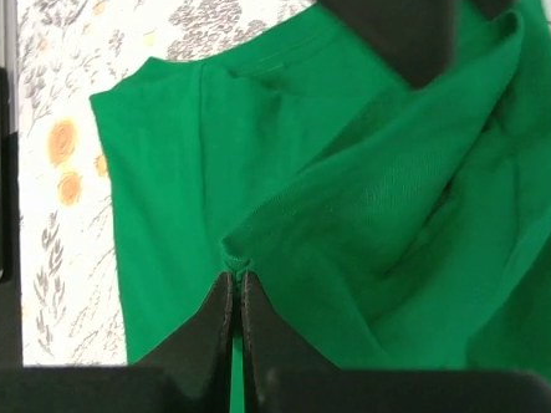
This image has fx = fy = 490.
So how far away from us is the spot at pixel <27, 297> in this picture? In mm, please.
361 millimeters
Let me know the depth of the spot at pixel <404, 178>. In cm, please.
20.9 centimeters
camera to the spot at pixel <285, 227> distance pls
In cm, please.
17.8 centimeters
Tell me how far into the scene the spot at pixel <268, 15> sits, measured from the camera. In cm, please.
29.4 centimeters
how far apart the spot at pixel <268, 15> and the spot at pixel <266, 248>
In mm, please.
179 millimeters
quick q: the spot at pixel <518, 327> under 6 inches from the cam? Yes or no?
No
